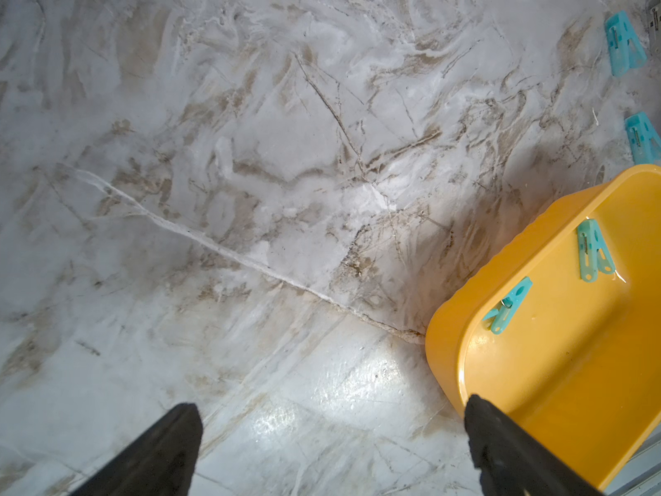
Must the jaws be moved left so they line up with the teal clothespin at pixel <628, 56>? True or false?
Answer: false
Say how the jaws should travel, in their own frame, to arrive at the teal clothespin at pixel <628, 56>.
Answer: right: 30.1 centimetres; up: 13.1 centimetres; forward: 27.8 centimetres
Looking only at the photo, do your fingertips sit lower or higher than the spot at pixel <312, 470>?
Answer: higher
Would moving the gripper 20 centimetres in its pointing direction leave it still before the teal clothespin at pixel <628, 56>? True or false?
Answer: true
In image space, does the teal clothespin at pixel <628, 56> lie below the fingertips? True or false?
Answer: false
